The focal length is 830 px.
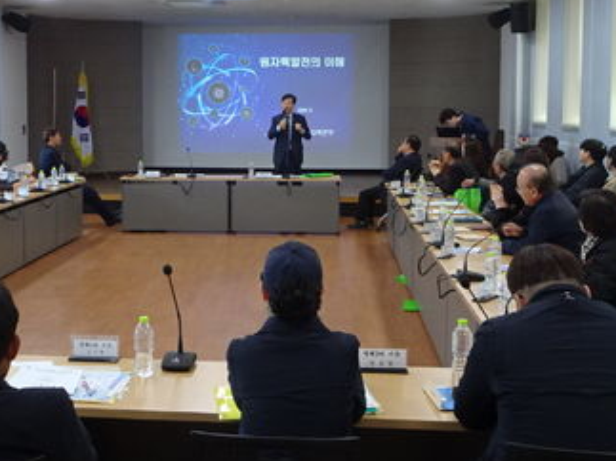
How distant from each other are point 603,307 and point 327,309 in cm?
425

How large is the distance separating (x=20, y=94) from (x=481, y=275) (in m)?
10.0

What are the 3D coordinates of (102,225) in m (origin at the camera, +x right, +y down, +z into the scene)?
(-2.67, -0.06, 10.56)

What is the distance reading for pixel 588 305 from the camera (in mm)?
2071

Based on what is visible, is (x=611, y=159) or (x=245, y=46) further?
(x=245, y=46)

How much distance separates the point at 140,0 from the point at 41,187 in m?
3.74

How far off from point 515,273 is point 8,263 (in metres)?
5.96

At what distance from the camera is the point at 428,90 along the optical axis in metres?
13.8

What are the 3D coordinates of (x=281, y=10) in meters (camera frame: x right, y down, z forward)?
(-0.40, -3.26, 12.06)

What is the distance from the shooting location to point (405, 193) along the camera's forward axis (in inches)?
352

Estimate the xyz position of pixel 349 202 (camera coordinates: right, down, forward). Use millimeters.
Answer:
(565, -399, 11657)

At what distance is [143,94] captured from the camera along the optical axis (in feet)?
45.1

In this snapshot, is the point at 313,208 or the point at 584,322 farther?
the point at 313,208

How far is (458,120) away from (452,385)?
911cm

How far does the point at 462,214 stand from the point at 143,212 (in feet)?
14.6

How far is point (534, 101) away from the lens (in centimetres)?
1159

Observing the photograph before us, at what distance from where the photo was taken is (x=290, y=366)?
2.05 m

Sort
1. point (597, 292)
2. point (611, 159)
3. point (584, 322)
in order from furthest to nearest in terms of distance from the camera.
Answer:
point (611, 159), point (597, 292), point (584, 322)

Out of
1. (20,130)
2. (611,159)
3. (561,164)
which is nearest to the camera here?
(611,159)

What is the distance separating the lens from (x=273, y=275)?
2.07 meters

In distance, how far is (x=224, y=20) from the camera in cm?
1343

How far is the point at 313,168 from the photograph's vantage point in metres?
13.8

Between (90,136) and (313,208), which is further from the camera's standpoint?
(90,136)
